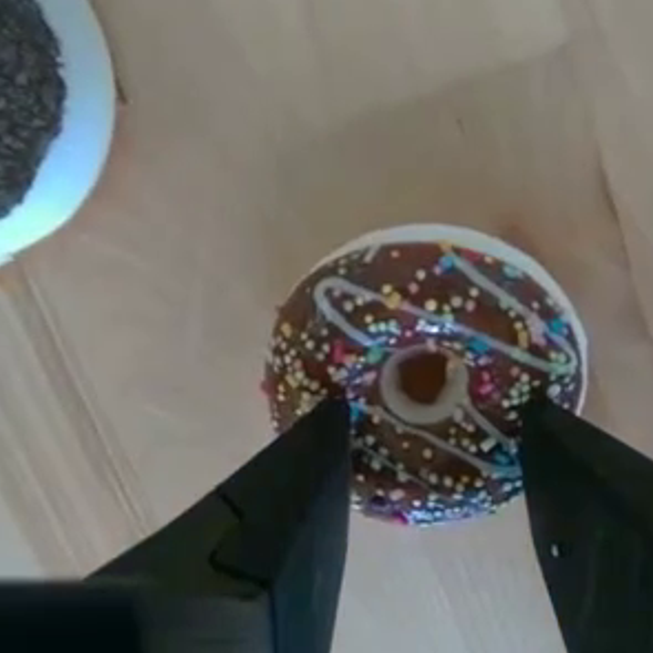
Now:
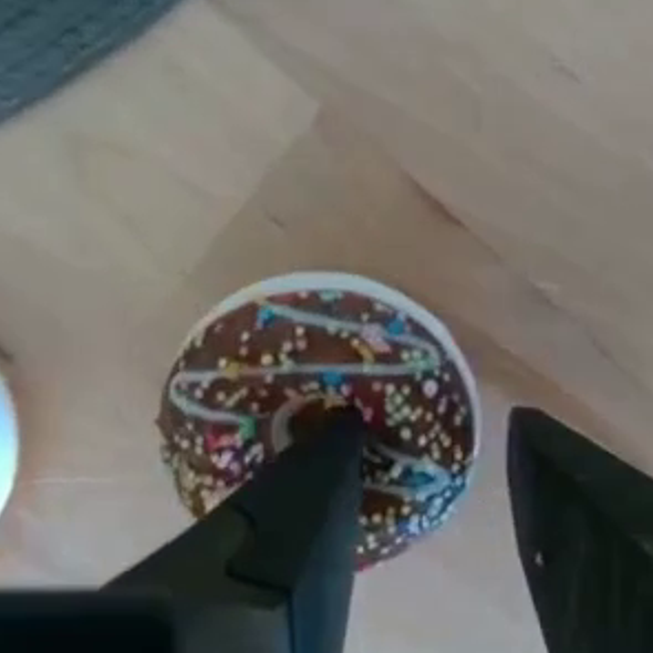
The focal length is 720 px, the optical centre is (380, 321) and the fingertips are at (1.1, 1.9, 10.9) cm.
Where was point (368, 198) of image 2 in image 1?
[553, 149]
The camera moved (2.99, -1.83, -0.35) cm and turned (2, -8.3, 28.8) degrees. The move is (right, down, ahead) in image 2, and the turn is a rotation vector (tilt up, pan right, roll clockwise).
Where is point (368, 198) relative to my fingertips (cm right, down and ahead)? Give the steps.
Match in image 1: (553, 149)
Lens distortion: small
Without the rotation = (553, 149) rotated by (-2, 8.3, -28.8) degrees = (558, 79)
Disparity in x = 558 − 368 = 190 px
Pixels from centre = 558 − 380 = 178 px
Depth = (focal length × move right − pixels from centre × move ahead) / disparity = (720 × 2.99 − 178 × (-0.35)) / 190 = (2152.8 − (-62.3)) / 190 = 2215.1 / 190 = 11.7 cm
Right of the camera = (x − centre x) × depth / focal length = (368 − 380) × 11.7 / 720 = -0.2 cm
Down from the camera = (y − centre y) × depth / focal length = (198 − 321) × 11.7 / 720 = -2.0 cm
Offset = (right, down, depth) − fingertips = (-0.2, -2.0, 11.7) − (1.1, 1.9, 10.9) = (-1.3, -3.9, 0.8) cm
Between the fingers? no
